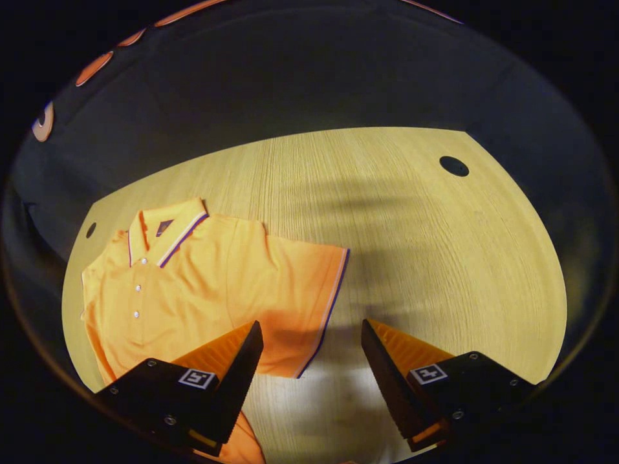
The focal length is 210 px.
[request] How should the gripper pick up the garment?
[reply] Pinch the fabric gently and lift slowly.
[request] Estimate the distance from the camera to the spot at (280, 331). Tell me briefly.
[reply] Maybe 16.7 centimetres.
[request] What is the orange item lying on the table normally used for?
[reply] It is a shirt, worn to cover the upper body.
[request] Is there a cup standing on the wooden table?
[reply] No, there is no cup on the table.
